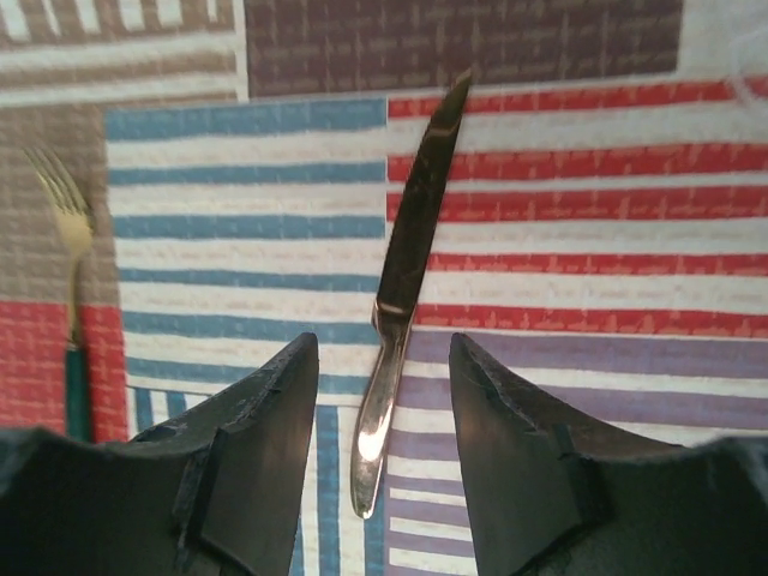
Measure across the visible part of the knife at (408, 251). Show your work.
Real size ≈ 20.4 cm
Endpoints: (351, 503), (443, 100)
Apparent size = sqrt((443 - 351)^2 + (503 - 100)^2) = 413 px
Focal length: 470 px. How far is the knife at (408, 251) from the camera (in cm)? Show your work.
Depth = focal length * real size / apparent size = 470 * 20.4 / 413 = 23.2 cm
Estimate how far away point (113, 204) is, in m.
0.246
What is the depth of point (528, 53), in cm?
19.2
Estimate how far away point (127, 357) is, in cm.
26.1
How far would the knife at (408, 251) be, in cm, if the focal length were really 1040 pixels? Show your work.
Depth = focal length * real size / apparent size = 1040 * 20.4 / 413 = 51.4 cm
